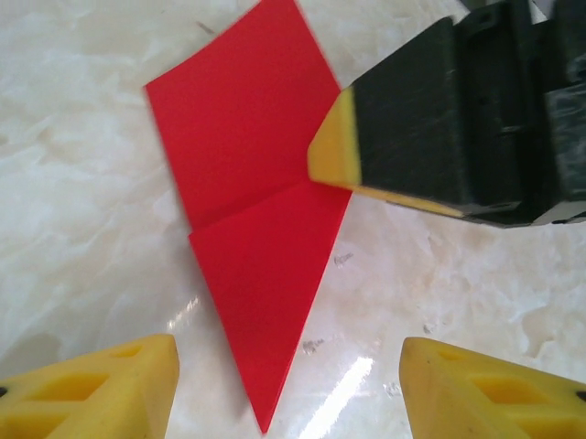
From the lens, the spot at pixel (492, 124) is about 9.8 cm away.
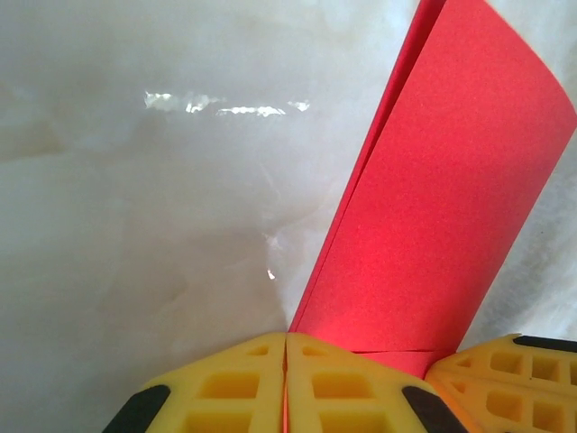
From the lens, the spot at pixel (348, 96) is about 7.7 cm away.
